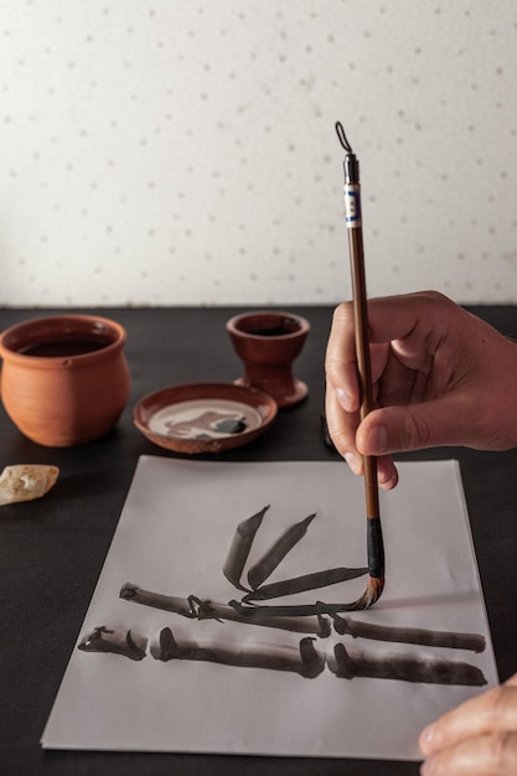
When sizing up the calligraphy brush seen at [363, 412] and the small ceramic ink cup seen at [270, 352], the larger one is the calligraphy brush.
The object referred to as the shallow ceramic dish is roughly 9.8 centimeters long.
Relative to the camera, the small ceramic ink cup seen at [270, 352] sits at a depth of 97.2 centimeters.
